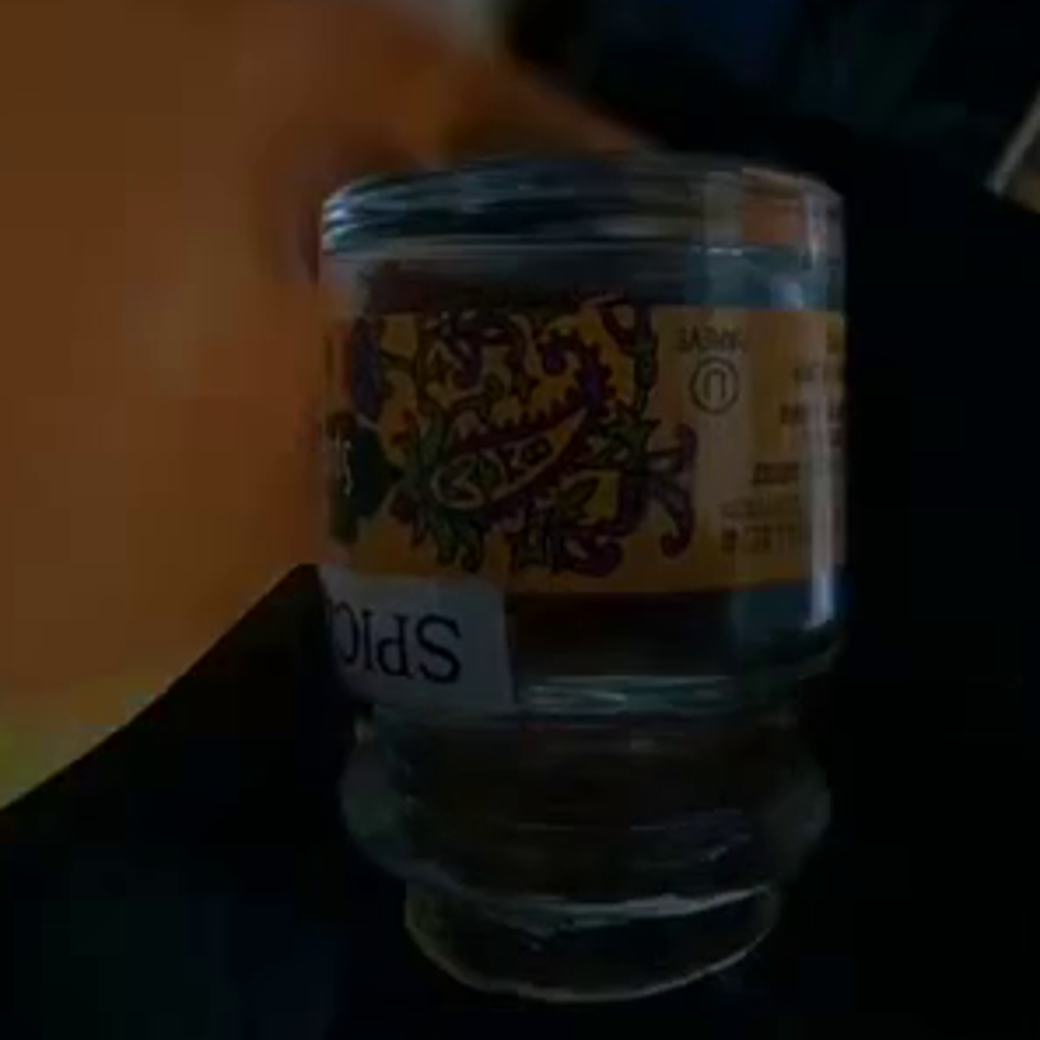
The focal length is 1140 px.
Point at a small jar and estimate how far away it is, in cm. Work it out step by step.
Position in the image: (583, 439)
Edges: (323, 576), (838, 576)
Span in pixels = 838 − 323 = 515 px
Physical span ≈ 3.9 cm
Distance from the camera = focal length × physical span ÷ span in pixels = 1140 × 3.9 ÷ 515 = 8.6 cm
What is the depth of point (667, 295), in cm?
7.9
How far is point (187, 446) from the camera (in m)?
0.294
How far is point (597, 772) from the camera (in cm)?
8.0
